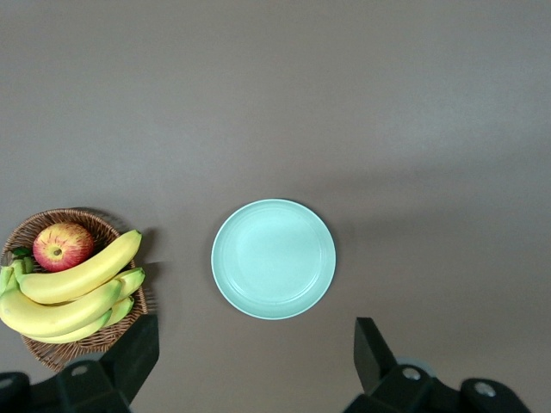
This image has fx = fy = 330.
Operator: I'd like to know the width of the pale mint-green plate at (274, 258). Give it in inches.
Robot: It's about 8.0 in across.
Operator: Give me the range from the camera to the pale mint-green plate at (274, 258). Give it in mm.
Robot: Roughly 553 mm from the viewpoint.
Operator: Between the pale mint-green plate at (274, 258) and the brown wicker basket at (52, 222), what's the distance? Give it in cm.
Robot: Estimated: 35.3 cm.
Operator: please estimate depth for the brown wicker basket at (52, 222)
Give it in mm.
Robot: About 514 mm from the camera.
